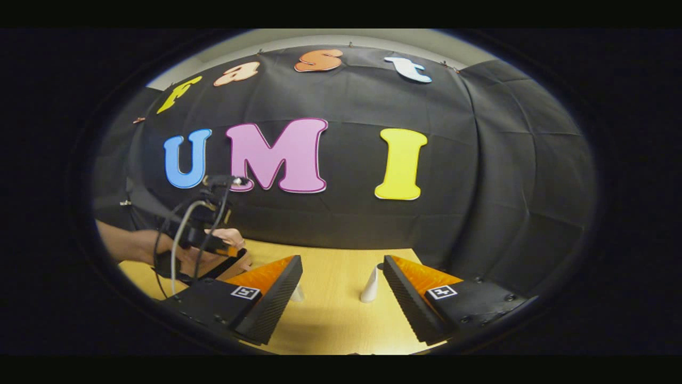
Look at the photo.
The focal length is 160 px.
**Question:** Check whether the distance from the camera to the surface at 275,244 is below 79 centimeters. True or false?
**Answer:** true

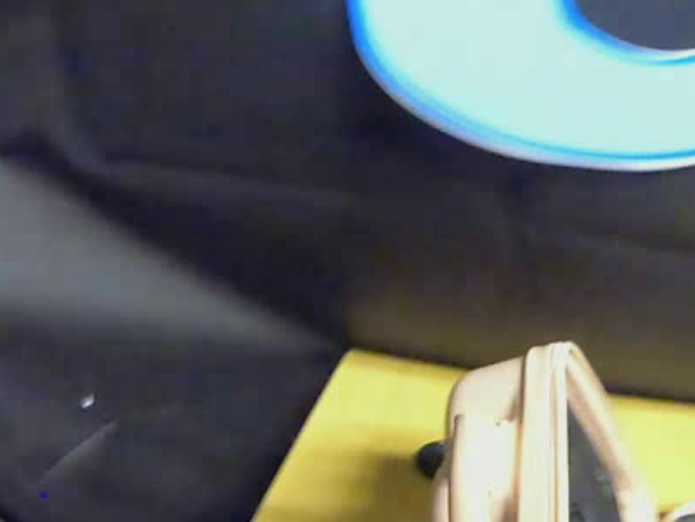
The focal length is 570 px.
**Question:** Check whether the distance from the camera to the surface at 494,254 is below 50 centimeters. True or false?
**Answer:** true

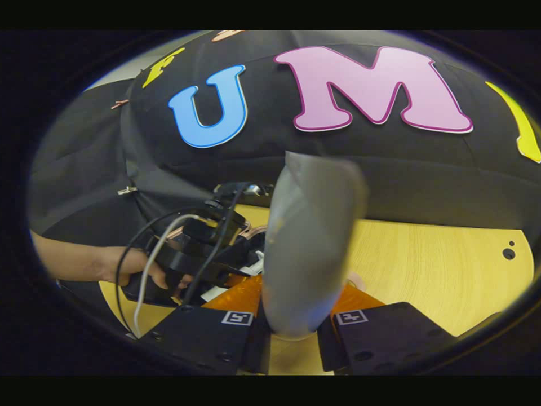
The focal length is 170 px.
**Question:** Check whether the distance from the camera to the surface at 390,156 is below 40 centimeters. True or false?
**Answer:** true

